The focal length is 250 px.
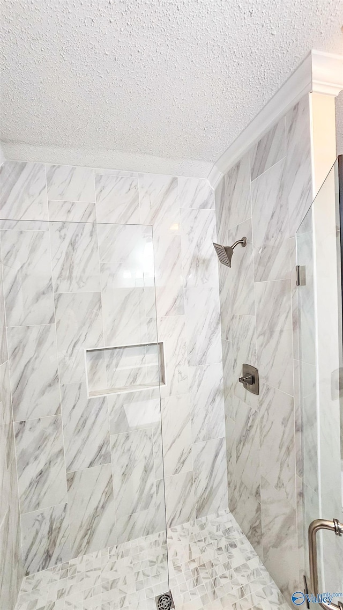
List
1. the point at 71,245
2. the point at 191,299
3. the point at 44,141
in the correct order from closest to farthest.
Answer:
the point at 71,245 → the point at 44,141 → the point at 191,299

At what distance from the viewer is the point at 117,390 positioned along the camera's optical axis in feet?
3.69

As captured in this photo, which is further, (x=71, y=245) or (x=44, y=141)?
(x=44, y=141)

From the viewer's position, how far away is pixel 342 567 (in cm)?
73

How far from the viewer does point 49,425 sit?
41.8 inches

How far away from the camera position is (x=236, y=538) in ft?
5.08

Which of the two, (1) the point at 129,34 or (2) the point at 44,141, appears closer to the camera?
(1) the point at 129,34

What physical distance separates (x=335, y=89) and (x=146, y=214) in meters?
1.04

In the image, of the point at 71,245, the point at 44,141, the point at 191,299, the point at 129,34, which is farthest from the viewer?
the point at 191,299

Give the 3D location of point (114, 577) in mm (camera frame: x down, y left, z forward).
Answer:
(1182, 246, 1106)

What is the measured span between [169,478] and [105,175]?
76.7 inches

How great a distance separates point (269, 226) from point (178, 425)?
1322 mm

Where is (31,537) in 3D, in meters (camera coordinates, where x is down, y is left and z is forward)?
(1.02, 0.61, 1.12)

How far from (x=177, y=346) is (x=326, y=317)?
3.34 ft

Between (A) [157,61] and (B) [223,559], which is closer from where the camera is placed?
(A) [157,61]

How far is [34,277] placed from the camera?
1.02 m

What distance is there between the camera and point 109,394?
3.64ft

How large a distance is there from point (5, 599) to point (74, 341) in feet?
3.51

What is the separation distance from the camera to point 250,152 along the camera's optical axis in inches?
52.2

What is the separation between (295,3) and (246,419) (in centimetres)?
170

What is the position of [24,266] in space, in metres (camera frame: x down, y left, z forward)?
(-0.15, 0.58, 1.01)

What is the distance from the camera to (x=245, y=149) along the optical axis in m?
1.35

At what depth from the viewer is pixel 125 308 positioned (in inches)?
44.8
